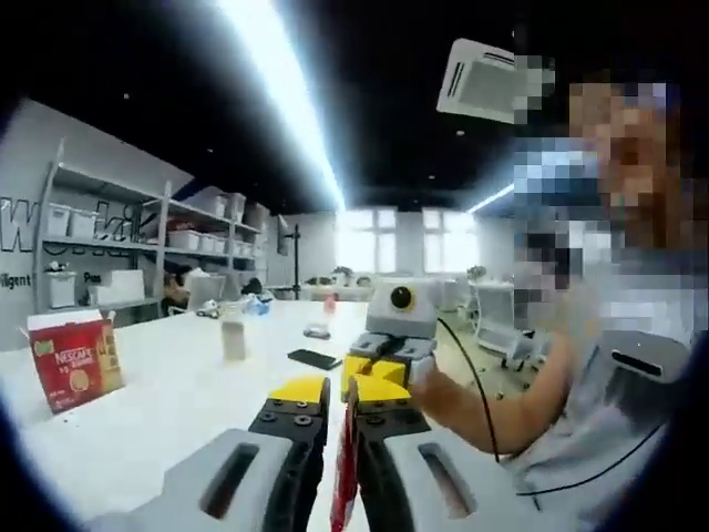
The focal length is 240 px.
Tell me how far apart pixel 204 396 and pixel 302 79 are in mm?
2235

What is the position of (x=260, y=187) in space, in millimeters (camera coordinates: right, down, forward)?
(-1607, -1501, 3950)

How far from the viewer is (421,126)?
217.9 cm

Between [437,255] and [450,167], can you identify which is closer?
[450,167]

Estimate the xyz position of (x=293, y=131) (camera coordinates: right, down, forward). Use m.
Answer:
(-0.644, -1.625, 2.370)

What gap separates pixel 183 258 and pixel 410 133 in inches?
134.21

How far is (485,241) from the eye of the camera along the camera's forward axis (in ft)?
14.174

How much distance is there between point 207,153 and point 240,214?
1281 millimetres

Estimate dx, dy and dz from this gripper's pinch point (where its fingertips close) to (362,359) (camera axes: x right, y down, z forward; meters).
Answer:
(0.015, 0.024, 0.058)

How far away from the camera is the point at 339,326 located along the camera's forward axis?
3.669 feet

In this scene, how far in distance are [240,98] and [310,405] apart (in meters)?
2.546

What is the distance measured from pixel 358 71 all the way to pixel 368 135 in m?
1.040

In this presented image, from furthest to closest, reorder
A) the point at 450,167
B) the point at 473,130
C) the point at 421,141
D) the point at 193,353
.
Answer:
the point at 450,167, the point at 421,141, the point at 473,130, the point at 193,353

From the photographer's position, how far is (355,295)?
3404 mm

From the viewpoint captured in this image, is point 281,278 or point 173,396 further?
point 281,278

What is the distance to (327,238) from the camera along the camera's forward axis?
4936mm

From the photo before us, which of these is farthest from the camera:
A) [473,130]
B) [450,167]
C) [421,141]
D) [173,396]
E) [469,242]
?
[469,242]

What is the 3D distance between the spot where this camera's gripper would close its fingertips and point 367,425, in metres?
0.061

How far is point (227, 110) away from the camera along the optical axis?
1.784 meters

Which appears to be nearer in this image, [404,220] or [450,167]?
[450,167]

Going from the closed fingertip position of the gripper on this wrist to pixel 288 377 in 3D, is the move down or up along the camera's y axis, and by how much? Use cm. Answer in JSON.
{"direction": "down", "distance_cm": 23.5}

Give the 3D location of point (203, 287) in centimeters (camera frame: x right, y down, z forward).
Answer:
(-142.0, 18.5, 198.5)

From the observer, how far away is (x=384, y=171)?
3360 mm

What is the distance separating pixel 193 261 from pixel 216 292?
49.50 inches

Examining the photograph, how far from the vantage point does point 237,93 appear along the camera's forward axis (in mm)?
1575

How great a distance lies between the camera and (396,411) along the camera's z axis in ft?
0.232

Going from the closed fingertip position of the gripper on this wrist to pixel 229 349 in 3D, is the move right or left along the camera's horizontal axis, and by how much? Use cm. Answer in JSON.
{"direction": "left", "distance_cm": 36.3}
